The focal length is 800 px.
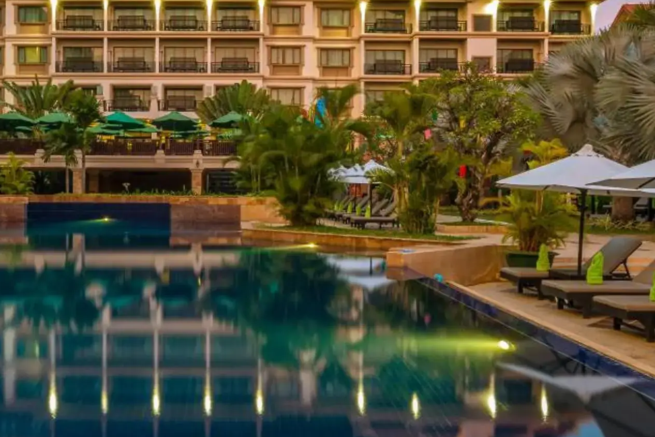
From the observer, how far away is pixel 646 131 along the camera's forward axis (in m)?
20.3

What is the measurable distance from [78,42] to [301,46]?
45.8ft

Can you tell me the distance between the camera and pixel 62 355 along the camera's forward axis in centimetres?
794

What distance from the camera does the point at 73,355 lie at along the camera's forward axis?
8.00m

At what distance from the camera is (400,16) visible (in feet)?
169

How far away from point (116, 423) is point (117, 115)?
30.7 meters

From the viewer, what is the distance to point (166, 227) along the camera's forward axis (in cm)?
2967

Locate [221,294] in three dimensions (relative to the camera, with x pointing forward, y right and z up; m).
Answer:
(12.58, -1.70, -1.19)

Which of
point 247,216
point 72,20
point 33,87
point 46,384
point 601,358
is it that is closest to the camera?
point 46,384

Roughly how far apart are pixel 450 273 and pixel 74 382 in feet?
26.4

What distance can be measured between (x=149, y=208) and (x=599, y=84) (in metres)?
17.6

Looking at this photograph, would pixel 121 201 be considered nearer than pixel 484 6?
Yes

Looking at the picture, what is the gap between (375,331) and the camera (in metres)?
9.75

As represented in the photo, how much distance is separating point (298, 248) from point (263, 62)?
30979 mm

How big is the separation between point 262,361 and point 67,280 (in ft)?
23.3

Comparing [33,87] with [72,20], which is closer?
[33,87]

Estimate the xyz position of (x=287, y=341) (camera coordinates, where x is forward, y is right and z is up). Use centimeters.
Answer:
(898, -47, -136)

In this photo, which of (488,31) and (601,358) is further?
(488,31)

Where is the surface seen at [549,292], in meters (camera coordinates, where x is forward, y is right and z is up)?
(11.03, 2.84, -0.95)

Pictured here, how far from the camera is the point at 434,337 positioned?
9.45 meters

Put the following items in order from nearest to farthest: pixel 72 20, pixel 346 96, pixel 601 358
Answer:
pixel 601 358
pixel 346 96
pixel 72 20

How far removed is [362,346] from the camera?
887 cm

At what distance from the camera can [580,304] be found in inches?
408
